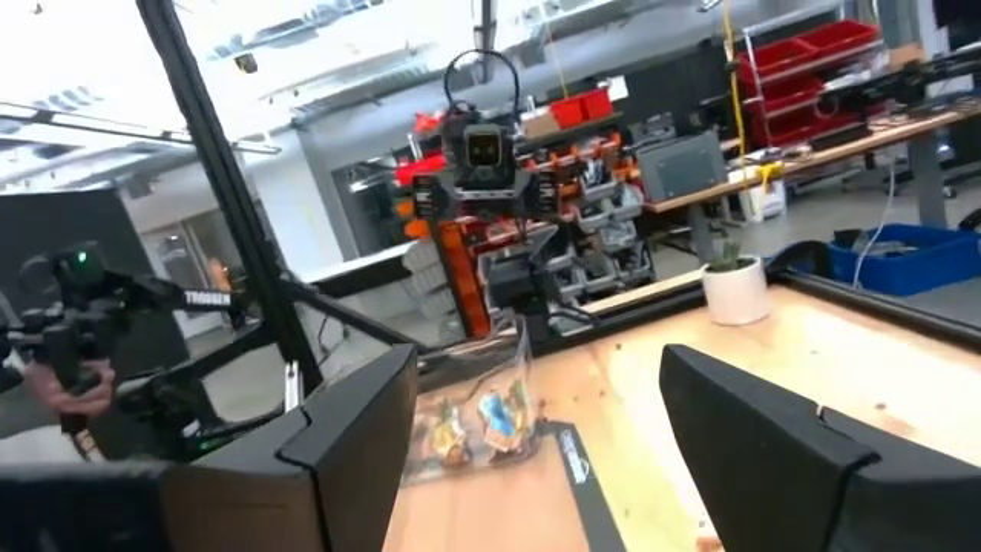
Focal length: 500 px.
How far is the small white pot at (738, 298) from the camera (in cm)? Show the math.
True size ≈ 7.2 cm
Opposite edges: (732, 271), (742, 324)
Size in pixels = √((742 - 732)² + (324 - 271)²) = 54 px
Depth = focal length × true size / size in pixels = 500 × 7.2 / 54 = 66.7 cm
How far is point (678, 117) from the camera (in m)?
4.478
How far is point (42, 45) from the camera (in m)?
2.870
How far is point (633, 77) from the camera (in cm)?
452.4
